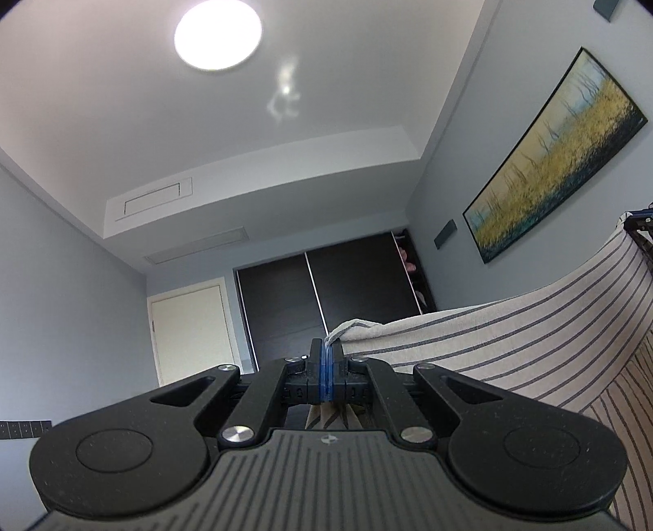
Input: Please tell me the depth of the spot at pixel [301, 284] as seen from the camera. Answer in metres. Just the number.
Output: 2.673
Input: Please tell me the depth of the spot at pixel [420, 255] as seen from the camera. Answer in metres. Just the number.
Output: 2.767
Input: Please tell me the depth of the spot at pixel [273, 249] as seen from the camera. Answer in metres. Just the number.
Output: 2.742
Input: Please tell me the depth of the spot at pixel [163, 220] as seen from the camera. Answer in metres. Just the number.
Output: 1.995
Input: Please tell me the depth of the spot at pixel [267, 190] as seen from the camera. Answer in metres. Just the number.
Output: 2.083
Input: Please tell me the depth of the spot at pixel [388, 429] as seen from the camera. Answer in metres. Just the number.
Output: 0.061
